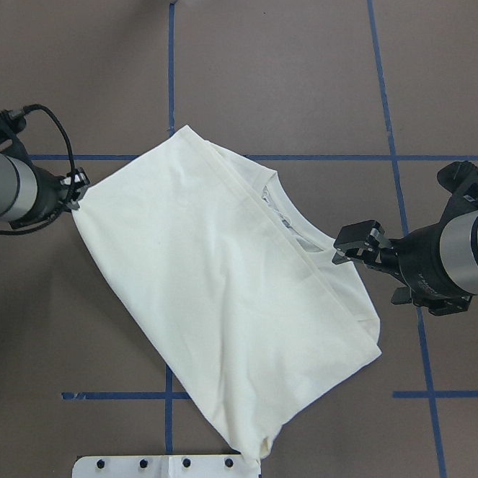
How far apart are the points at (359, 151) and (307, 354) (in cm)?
37.8
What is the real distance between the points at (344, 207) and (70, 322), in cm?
49.7
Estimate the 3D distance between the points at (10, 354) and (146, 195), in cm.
32.7
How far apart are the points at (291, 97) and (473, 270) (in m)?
0.582
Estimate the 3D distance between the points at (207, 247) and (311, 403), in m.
0.283
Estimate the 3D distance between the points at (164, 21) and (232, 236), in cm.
47.0
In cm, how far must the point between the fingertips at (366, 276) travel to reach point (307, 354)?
18.5
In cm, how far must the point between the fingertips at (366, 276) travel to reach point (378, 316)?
18.8
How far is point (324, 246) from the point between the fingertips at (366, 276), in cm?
20.3
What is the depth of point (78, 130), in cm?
92.0
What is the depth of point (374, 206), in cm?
86.9
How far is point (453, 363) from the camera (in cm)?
78.4
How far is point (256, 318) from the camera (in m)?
0.791
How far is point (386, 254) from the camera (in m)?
0.541
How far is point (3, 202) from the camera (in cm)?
52.4
